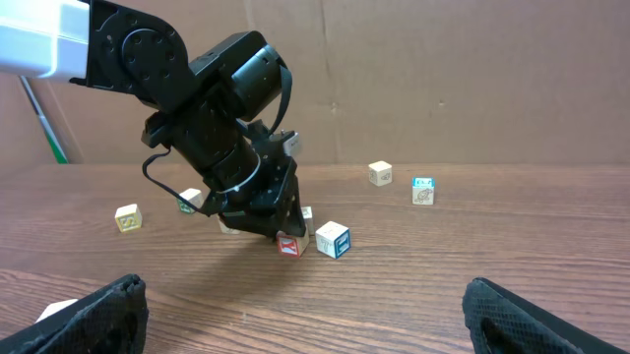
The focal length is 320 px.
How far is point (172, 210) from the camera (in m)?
0.559
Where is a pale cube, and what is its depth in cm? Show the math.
Location: (333, 232)
Opposite edges: (317, 231), (350, 247)
Size in pixels = sqrt((350 - 317)**2 + (247 - 231)**2) = 37 px
True size ~ 4.6 cm
Depth = focal length * true size / size in pixels = 320 * 4.6 / 37 = 39.8 cm
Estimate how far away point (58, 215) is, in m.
0.597
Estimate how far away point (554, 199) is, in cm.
44.6
